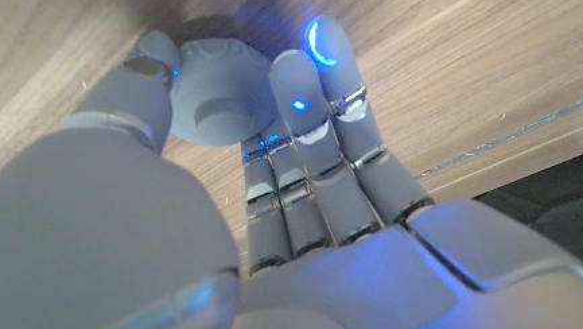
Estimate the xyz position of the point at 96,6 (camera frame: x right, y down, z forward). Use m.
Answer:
(-0.073, -0.055, 0.121)

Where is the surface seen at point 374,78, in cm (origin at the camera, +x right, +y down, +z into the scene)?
(5.4, -5.0, 19.4)

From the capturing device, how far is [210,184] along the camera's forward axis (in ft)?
0.852

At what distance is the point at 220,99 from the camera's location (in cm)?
13.4

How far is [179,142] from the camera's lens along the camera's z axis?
20.1 cm

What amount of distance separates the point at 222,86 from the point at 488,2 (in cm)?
14.7

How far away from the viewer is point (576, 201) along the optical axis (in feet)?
1.576

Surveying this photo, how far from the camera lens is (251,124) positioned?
14.4 cm

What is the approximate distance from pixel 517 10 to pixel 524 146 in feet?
0.901

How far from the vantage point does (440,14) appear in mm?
161

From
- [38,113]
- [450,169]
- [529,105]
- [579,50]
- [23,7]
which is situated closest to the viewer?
[23,7]

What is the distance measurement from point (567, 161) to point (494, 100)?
39.1cm

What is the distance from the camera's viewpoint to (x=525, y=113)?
29.5 centimetres

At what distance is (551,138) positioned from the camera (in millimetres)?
376

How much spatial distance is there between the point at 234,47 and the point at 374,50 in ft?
0.274

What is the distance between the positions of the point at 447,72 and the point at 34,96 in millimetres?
237

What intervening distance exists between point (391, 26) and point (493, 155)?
309mm

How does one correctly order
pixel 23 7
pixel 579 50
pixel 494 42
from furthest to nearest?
pixel 579 50 → pixel 494 42 → pixel 23 7

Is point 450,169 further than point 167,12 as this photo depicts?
Yes

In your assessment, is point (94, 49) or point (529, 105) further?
point (529, 105)

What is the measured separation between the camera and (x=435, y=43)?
17.9 cm

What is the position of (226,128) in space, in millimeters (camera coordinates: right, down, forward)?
(-29, -15, 140)
